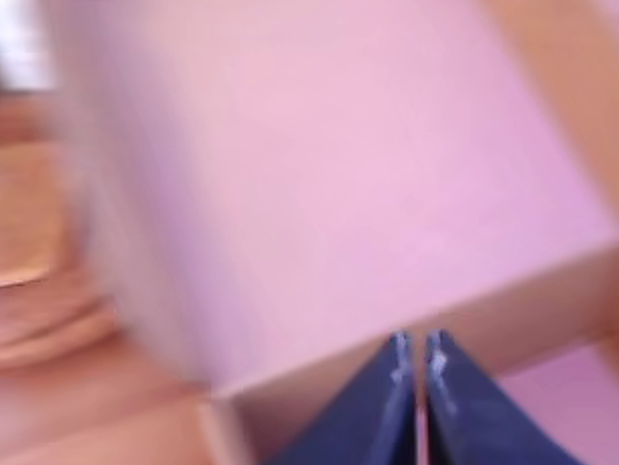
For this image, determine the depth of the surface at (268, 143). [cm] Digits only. 40.4
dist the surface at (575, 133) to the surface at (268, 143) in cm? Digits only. 13.4
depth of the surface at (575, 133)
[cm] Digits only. 38.8
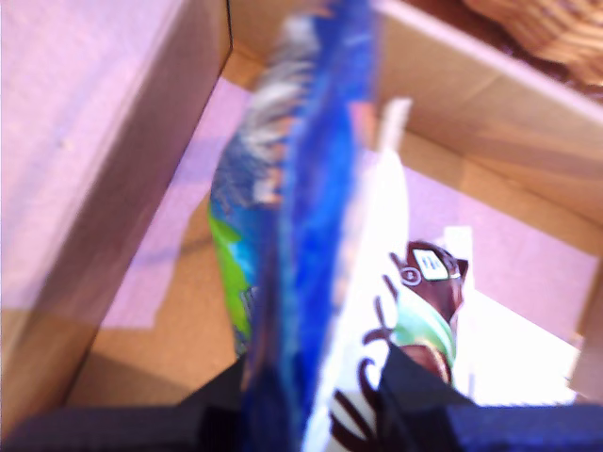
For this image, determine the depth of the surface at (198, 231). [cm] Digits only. 18.0
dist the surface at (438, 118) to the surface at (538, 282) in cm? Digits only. 9.2
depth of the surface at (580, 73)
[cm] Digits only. 19.1
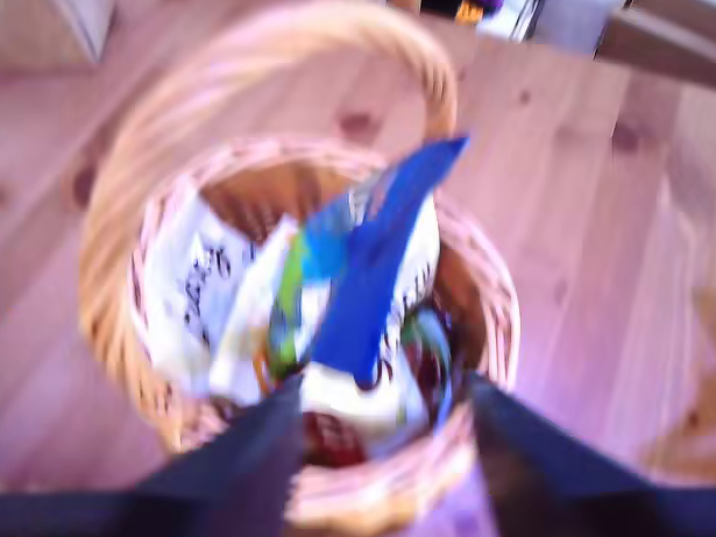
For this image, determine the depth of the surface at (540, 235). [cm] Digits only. 41.0
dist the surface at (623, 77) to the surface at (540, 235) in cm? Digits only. 19.4
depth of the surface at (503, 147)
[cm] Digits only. 45.0
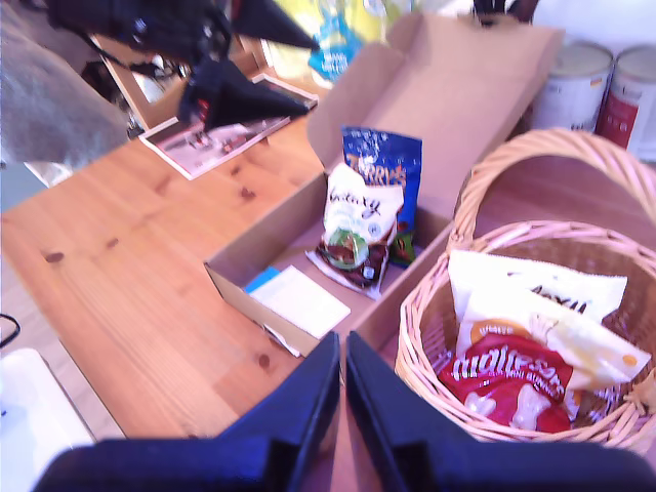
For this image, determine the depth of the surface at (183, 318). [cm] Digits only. 55.6
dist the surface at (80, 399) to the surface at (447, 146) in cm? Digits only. 49.7
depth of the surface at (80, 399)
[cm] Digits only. 50.0
